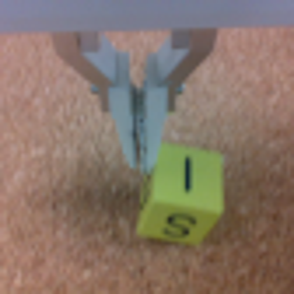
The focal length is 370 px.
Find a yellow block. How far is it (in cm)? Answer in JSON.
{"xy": [183, 201], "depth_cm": 16.7}
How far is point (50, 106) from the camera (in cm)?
26.4
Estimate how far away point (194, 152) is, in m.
0.181
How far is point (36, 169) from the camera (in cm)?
23.0
